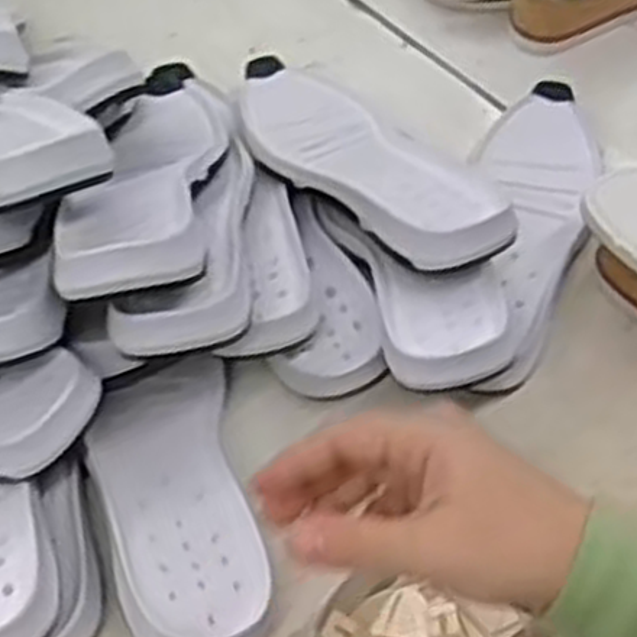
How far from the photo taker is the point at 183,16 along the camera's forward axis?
2.952 feet

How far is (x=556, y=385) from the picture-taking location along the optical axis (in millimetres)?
679

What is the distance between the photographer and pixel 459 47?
867 millimetres

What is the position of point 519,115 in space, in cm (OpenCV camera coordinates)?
(14.4, -14.6, 80.8)

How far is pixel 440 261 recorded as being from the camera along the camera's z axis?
645 mm

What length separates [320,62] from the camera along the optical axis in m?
0.865

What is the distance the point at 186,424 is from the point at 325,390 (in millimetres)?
83

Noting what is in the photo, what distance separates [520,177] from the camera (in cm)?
77.7

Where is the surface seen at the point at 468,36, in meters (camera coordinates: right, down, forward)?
(0.116, -0.216, 0.869)

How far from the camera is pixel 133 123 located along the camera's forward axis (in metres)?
0.742

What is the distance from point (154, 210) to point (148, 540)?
174mm

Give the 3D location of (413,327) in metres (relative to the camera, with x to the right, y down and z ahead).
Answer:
(0.055, 0.005, 0.647)

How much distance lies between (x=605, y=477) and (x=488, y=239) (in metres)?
0.152

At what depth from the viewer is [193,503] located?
62.2cm

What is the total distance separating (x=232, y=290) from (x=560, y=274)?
0.717ft

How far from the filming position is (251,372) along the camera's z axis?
0.697 metres
